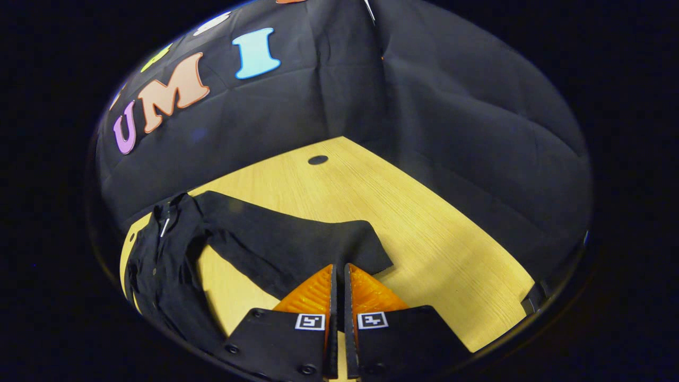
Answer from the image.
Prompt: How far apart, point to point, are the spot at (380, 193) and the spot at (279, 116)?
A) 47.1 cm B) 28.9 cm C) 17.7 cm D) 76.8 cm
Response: A)

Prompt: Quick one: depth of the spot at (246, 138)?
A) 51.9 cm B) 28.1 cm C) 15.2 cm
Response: A)

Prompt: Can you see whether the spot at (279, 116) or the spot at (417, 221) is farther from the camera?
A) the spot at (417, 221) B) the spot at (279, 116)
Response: B)

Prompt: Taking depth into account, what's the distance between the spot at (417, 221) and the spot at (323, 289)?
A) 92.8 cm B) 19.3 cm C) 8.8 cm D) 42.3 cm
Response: B)

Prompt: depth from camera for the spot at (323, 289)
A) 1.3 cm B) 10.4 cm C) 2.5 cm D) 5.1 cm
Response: B)

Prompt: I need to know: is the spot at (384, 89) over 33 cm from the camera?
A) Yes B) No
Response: A)

